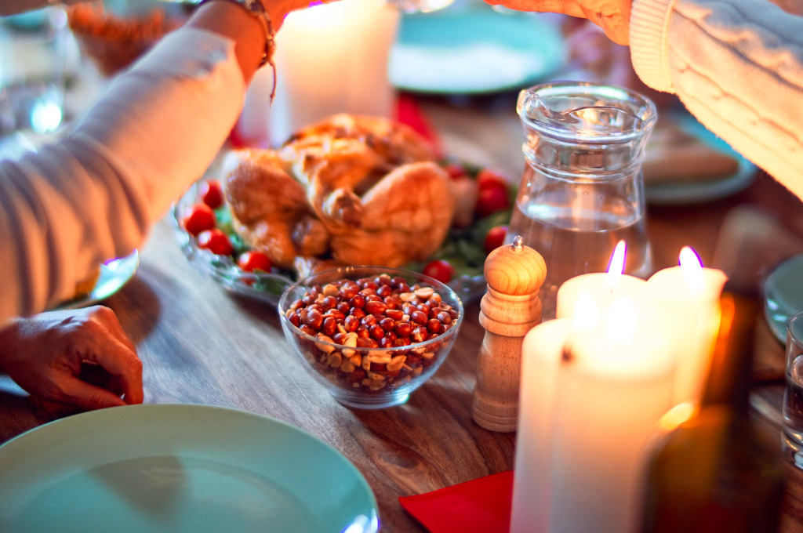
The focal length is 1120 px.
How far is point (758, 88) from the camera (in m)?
0.784
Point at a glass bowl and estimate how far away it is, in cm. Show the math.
Position in the image: (370, 331)
Endpoints: (281, 326), (457, 334)
Apparent size = √((457 - 281)² + (334 - 326)²) = 176 px
Real size ≈ 13.5 cm
Depth = focal length × real size / apparent size = 1120 × 13.5 / 176 = 85.9 cm
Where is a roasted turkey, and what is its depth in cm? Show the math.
Position in the image: (341, 195)
Endpoints: (227, 197), (452, 195)
Apparent size = √((452 - 227)² + (197 - 195)²) = 225 px
Real size ≈ 21.4 cm
Depth = focal length × real size / apparent size = 1120 × 21.4 / 225 = 106.5 cm
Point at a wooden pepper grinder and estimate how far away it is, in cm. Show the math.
Position in the image: (505, 331)
Endpoints: (491, 429), (520, 237)
Apparent size = √((520 - 491)² + (429 - 237)²) = 194 px
Real size ≈ 14.5 cm
Depth = focal length × real size / apparent size = 1120 × 14.5 / 194 = 83.7 cm
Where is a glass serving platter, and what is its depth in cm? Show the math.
Position in the image: (277, 281)
Endpoints: (181, 250), (485, 255)
Apparent size = √((485 - 181)² + (255 - 250)²) = 304 px
Real size ≈ 28.5 cm
Depth = focal length × real size / apparent size = 1120 × 28.5 / 304 = 105.0 cm
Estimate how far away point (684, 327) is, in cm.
71.2
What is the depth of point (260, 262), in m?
1.056
